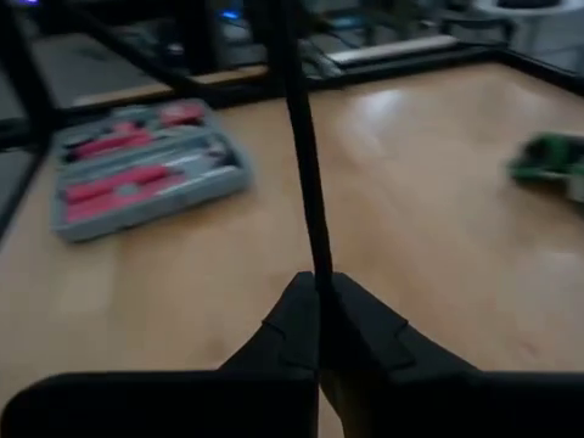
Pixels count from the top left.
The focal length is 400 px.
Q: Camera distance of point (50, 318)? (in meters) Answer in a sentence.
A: The range from the camera to point (50, 318) is 0.300 meters.
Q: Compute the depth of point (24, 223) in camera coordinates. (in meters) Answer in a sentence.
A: From the lens, point (24, 223) is about 0.406 meters away.
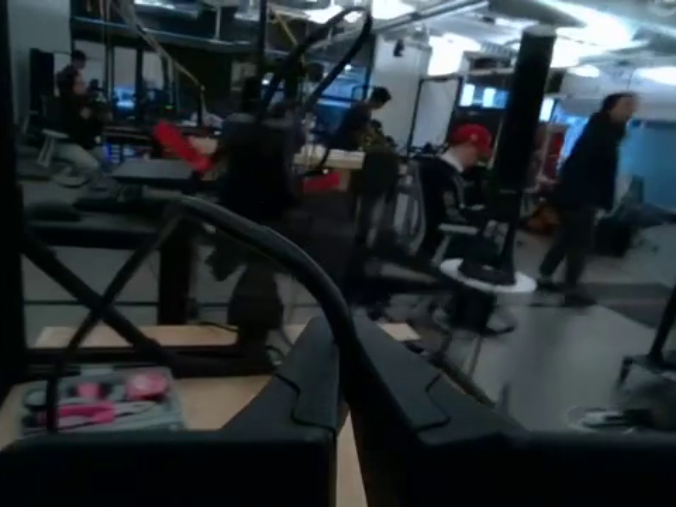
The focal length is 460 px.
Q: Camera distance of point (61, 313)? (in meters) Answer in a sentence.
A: The range from the camera to point (61, 313) is 2.384 meters.
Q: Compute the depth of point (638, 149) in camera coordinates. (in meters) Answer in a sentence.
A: From the lens, point (638, 149) is about 5.164 meters away.
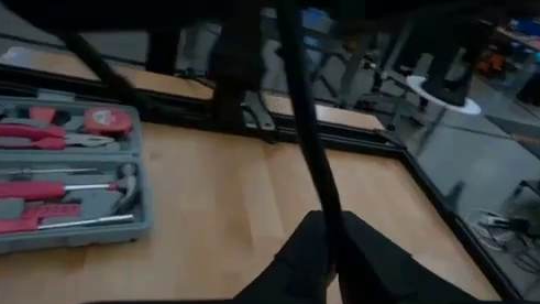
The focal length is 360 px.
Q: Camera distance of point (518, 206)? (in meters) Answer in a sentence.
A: The range from the camera to point (518, 206) is 2.435 meters.
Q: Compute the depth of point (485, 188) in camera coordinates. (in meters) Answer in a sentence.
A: From the lens, point (485, 188) is about 2.531 meters away.
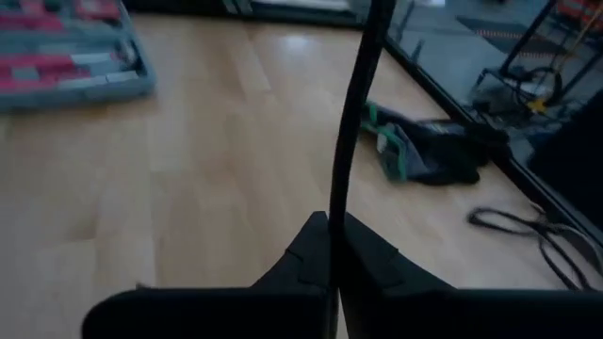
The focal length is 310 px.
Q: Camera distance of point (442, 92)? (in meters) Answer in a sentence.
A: The range from the camera to point (442, 92) is 0.564 meters.
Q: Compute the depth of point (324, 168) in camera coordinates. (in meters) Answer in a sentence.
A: From the lens, point (324, 168) is about 0.380 meters away.
